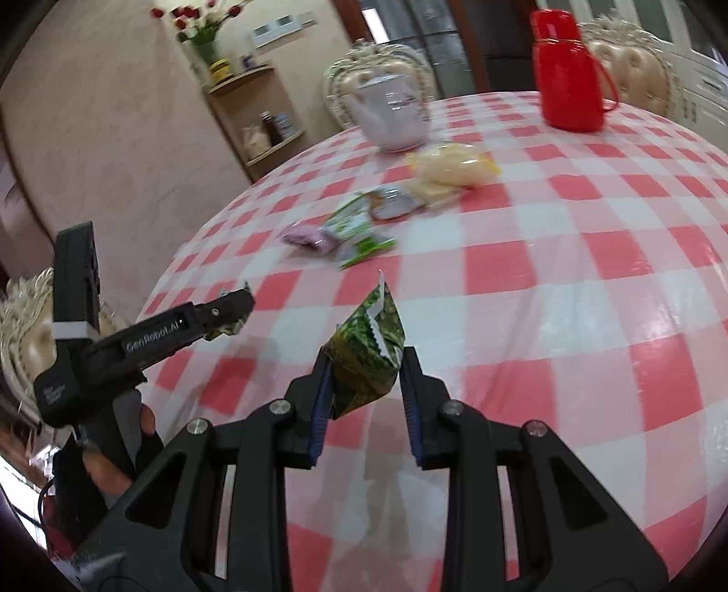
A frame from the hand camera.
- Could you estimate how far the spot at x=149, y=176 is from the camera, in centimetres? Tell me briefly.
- 77.8 cm.
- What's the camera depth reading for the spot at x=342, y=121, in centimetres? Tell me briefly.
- Its depth is about 116.1 cm.
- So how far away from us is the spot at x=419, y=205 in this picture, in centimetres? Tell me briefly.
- Its depth is about 29.1 cm.
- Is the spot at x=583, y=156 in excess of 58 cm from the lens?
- nope
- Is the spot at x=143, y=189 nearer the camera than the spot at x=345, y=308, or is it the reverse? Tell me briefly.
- It's the spot at x=345, y=308.
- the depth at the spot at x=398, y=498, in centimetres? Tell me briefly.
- About 11.2 cm from the camera.
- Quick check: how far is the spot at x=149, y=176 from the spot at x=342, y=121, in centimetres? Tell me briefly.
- Somewhere around 89.6 cm.
